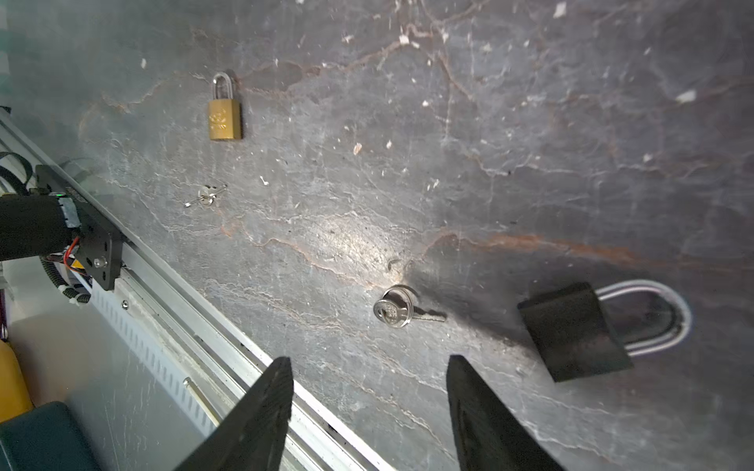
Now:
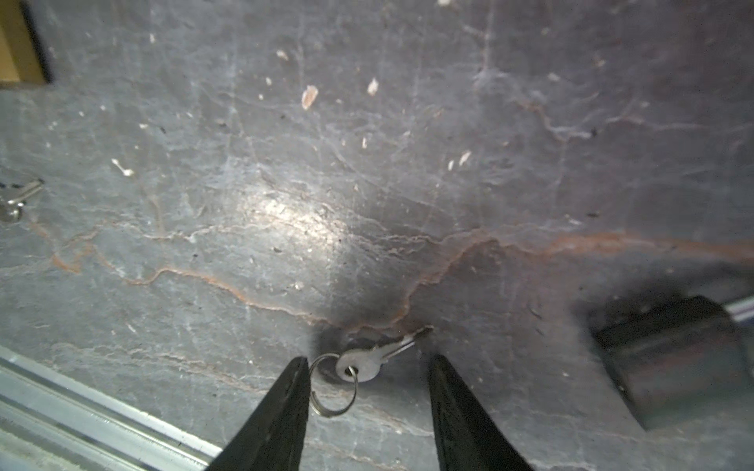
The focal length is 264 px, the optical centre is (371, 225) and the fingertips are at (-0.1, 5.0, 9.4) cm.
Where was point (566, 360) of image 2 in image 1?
[505, 326]
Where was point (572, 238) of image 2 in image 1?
[502, 237]
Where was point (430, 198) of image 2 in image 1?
[417, 206]
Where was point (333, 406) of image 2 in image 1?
[352, 343]
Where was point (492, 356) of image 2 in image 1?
[455, 317]
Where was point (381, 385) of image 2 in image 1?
[383, 331]
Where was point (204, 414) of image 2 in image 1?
[276, 338]
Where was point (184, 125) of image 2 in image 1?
[296, 160]
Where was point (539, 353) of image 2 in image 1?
[486, 318]
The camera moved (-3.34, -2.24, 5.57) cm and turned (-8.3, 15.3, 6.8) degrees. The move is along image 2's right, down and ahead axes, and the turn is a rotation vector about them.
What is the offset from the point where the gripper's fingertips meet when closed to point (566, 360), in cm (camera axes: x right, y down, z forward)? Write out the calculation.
Match in image 1: (505, 326)
Lens distortion: small
Without the rotation = (505, 326) rotated by (8.3, -15.3, -6.8) degrees = (429, 267)
Parallax in x = 429 − 566 = -137 px
Pixels from centre = 429 − 371 = 58 px
Depth = (focal length × move right − pixels from centre × move ahead) ÷ parallax = (264 × (-3.34) − 58 × 5.57) ÷ (-137) = (-881.76 − 323.06) ÷ (-137) = -1204.82 ÷ (-137) = 8.8 cm
Right of the camera ≈ 6.5 cm
Down from the camera ≈ 4.2 cm
Offset = (right, down, depth) − fingertips = (6.5, 4.2, 8.8) − (-0.1, 5.0, 9.4) = (6.6, -0.8, -0.6) cm
Is that point where the fingertips would close? no
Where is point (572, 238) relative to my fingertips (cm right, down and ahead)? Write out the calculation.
Match in image 1: (502, 237)
Lens distortion: small
Without the rotation = (502, 237) rotated by (8.3, -15.3, -6.8) degrees = (422, 189)
Parallax in x = 422 − 572 = -150 px
Pixels from centre = 422 − 371 = 51 px
Depth = (focal length × move right − pixels from centre × move ahead) ÷ parallax = (264 × (-3.34) − 51 × 5.57) ÷ (-150) = (-881.76 − 284.07) ÷ (-150) = -1165.83 ÷ (-150) = 7.8 cm
Right of the camera = (x − centre x) × depth ÷ focal length = (572 − 371) × 7.8 ÷ 264 = 5.9 cm
Down from the camera = (y − centre y) × depth ÷ focal length = (238 − 225) × 7.8 ÷ 264 = 0.4 cm
Offset = (right, down, depth) − fingertips = (5.9, 0.4, 7.8) − (-0.1, 5.0, 9.4) = (6.0, -4.6, -1.6) cm
Is that point where the fingertips would close? no
